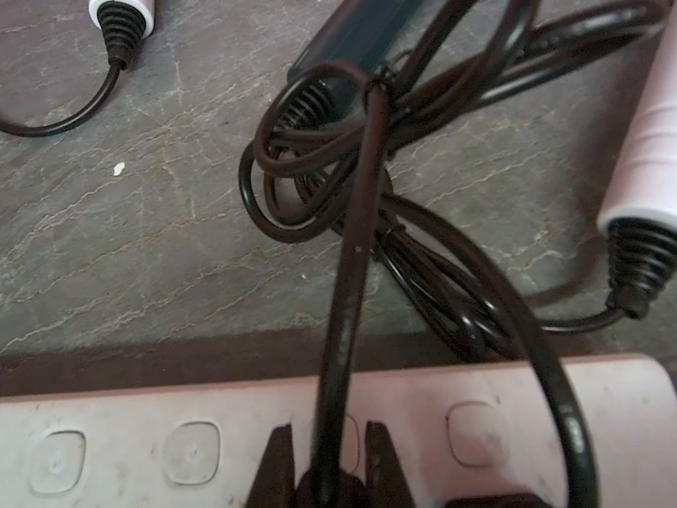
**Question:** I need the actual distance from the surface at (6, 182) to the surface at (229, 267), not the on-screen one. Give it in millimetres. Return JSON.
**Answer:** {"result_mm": 130}

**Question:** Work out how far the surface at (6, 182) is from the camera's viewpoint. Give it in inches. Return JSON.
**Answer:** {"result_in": 8.0}

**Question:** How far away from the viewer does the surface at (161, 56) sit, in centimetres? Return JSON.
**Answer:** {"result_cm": 23.0}

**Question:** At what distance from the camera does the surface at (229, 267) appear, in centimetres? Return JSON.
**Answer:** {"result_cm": 17.8}

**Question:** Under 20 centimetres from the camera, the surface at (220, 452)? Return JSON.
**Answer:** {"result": true}

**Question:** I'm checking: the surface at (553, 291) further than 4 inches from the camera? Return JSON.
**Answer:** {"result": true}

